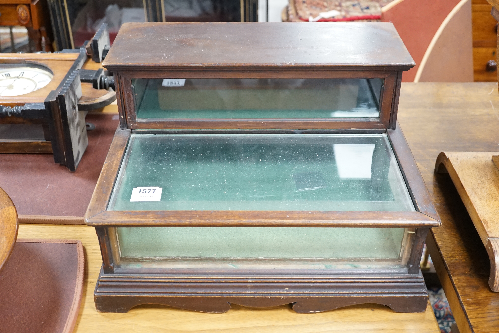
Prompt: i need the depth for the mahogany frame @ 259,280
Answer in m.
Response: Looks like 1.042 meters.

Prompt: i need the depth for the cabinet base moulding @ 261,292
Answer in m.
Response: Looks like 1.045 meters.

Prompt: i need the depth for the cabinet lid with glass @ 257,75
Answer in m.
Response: Looks like 1.104 meters.

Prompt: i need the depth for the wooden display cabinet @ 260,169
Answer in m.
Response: Looks like 1.114 meters.

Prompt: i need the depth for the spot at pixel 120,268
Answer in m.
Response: Looks like 1.051 meters.

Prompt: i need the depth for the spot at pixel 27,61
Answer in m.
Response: Looks like 1.379 meters.

